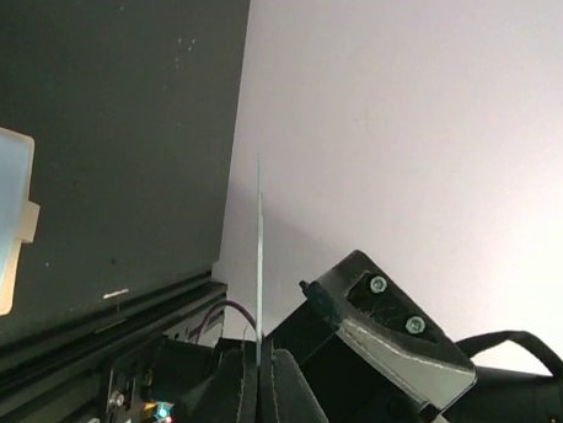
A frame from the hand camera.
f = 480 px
What's the distance from my viewpoint to point 41,250?
1) 50.0 centimeters 2) 30.1 centimeters 3) 18.2 centimeters 4) 82.9 centimeters
Answer:
2)
Let me know the depth of point 382,365.
1) 8.0 centimeters 2) 27.1 centimeters 3) 14.8 centimeters 4) 49.9 centimeters
Answer:
3)
Looking at this photo, is point 81,27 or point 27,6 farther from where the picture was taken?
1) point 81,27 2) point 27,6
Answer:
1)
Work out how far point 138,70 is from the camera's viewpoint.
1) 39.9 centimeters 2) 25.8 centimeters 3) 95.4 centimeters 4) 61.7 centimeters
Answer:
1)
